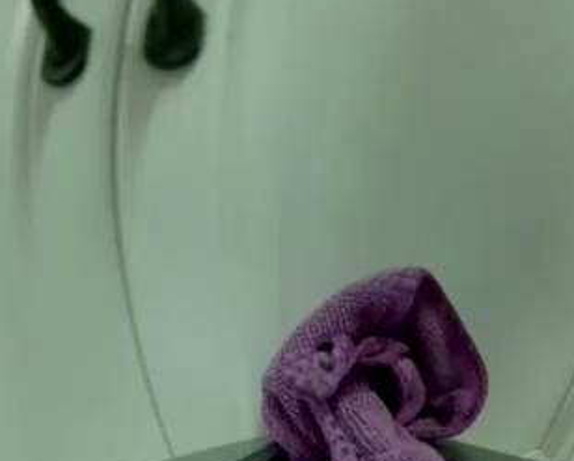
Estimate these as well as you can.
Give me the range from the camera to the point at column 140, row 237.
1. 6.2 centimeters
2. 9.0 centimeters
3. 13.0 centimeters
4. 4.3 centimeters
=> 2
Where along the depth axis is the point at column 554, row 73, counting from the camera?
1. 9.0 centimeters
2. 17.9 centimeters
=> 1
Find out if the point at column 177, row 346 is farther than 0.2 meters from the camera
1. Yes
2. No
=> 2
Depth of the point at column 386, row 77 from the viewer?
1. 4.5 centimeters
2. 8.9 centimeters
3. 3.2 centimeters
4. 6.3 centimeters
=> 2
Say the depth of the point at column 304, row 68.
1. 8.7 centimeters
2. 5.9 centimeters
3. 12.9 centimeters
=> 1
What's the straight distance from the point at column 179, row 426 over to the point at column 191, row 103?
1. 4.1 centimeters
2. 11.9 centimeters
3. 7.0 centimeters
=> 2
